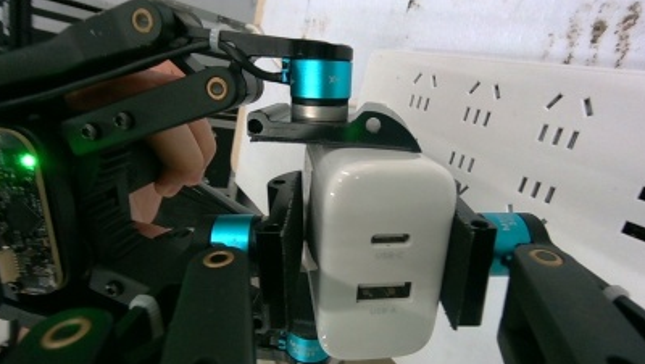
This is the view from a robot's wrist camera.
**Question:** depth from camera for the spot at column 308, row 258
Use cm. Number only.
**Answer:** 9.8

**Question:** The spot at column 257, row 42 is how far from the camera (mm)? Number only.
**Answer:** 85

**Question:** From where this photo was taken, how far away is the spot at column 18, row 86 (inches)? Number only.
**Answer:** 3.5

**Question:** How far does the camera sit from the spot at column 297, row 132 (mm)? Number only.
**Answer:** 82

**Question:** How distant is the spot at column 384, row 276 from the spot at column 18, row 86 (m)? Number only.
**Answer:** 0.103

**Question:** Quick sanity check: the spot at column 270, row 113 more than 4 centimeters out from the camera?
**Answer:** yes

